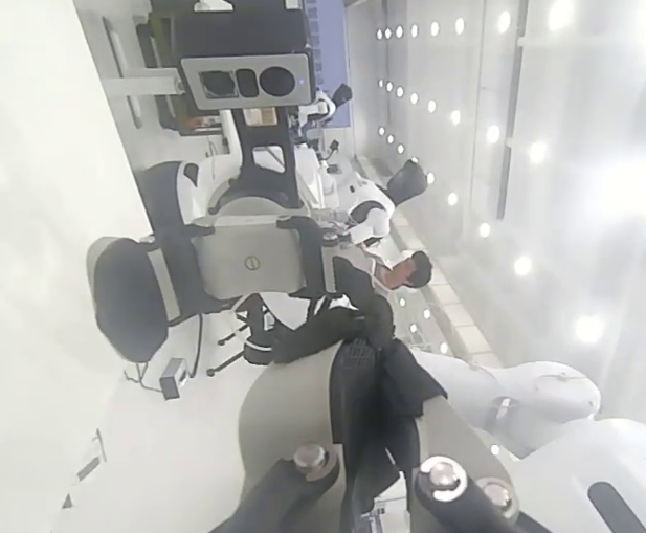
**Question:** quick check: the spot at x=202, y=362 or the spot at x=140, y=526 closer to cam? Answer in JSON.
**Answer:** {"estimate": "spot at x=140, y=526"}

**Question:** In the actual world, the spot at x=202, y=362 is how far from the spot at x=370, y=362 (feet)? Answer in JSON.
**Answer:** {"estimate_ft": 10.9}

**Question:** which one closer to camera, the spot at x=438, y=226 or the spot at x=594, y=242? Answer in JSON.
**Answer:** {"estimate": "spot at x=594, y=242"}

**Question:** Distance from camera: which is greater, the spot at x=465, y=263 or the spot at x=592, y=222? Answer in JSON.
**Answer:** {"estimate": "spot at x=465, y=263"}

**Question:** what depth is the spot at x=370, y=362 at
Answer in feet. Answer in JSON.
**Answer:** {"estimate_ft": 0.4}

